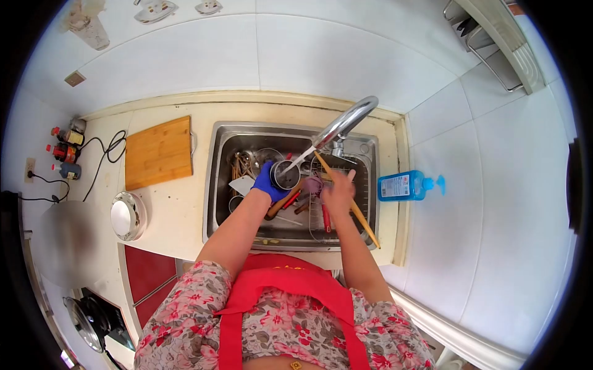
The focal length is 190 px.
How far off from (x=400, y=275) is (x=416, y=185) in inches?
13.70

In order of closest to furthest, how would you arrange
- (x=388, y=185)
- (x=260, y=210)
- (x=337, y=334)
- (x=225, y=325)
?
(x=225, y=325) < (x=337, y=334) < (x=260, y=210) < (x=388, y=185)

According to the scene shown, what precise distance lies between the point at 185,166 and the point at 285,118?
15.68 inches

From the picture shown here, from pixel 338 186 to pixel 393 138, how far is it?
15.18 inches

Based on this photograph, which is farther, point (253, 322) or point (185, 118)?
point (185, 118)

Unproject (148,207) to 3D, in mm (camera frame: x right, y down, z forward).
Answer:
(-529, 75, 559)

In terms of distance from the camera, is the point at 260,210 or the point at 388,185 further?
the point at 388,185

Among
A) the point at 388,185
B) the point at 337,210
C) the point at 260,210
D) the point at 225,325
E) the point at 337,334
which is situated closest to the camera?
the point at 225,325

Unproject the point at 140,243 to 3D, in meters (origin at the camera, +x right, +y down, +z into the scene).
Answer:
(-0.558, 0.207, 0.515)

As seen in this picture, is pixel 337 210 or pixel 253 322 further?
pixel 337 210

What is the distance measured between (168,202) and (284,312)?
1.871ft

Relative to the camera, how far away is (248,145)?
838 mm

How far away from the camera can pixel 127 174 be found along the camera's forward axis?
1.809 ft

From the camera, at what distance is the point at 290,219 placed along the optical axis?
81.3 cm

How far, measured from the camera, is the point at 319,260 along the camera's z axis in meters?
0.581

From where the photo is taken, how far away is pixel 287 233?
0.812m

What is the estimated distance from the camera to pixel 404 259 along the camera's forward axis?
1.905 ft

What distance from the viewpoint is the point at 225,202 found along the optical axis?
719 mm

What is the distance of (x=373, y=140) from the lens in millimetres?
668

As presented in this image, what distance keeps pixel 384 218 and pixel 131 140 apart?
1.074 metres

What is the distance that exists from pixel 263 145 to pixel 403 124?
0.621m

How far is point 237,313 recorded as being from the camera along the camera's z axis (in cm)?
19.2

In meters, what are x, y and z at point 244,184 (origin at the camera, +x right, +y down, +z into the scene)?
(-0.187, -0.009, 0.747)
